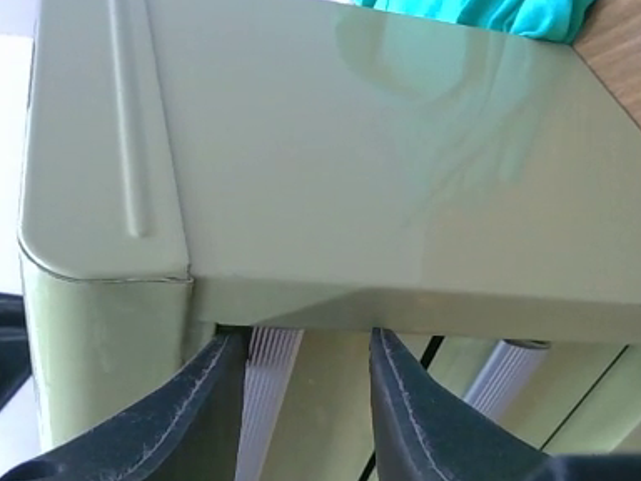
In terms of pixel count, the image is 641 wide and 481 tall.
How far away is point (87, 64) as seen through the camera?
182 millimetres

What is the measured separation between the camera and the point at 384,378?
110mm

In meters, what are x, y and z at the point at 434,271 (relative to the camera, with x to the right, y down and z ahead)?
(0.026, 0.007, 0.148)

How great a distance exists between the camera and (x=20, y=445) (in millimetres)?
879

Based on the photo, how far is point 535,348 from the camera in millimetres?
166

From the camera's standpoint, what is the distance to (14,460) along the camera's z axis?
2.875ft

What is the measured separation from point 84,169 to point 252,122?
0.049 metres

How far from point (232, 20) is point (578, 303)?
0.144 meters

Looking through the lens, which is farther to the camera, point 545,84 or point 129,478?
point 545,84

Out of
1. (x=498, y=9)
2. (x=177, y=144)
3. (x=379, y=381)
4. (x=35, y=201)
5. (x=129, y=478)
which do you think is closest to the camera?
(x=129, y=478)

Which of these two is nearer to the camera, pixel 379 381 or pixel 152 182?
pixel 379 381

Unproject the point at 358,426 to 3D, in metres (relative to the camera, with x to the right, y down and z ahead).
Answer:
(0.011, 0.056, 0.196)

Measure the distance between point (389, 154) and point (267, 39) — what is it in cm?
6.7

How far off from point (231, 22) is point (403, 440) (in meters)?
0.174

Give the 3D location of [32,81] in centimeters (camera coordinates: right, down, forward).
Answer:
(-7.5, -4.1, 17.2)

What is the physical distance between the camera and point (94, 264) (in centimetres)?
12.8

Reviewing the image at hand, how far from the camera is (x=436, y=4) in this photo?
31.9 centimetres

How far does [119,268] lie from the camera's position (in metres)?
0.129

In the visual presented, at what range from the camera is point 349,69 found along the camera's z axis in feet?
0.704

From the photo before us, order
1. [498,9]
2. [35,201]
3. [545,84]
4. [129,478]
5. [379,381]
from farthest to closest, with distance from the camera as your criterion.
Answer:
[498,9] > [545,84] > [35,201] > [379,381] > [129,478]

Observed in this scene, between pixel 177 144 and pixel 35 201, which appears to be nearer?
pixel 35 201

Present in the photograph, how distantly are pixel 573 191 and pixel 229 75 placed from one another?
0.346ft

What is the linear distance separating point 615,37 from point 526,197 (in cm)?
10.6
